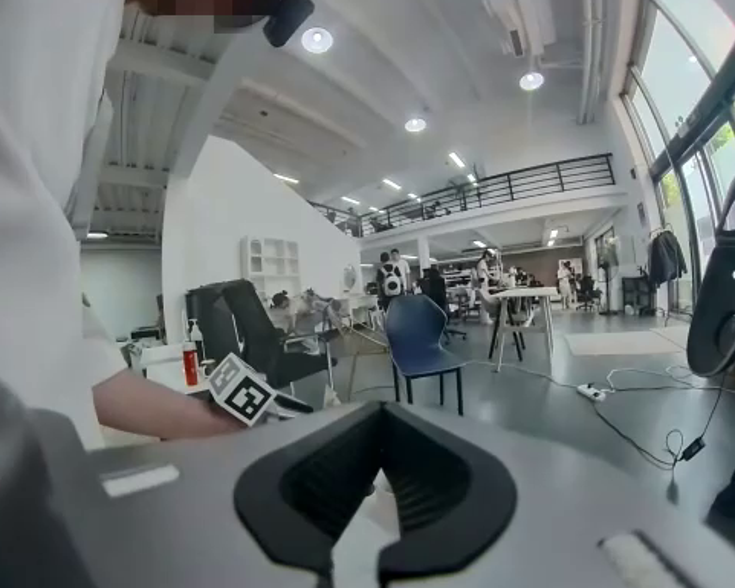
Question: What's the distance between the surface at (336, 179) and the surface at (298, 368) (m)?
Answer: 8.04

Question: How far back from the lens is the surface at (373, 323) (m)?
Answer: 5.20

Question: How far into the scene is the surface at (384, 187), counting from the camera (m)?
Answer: 8.12

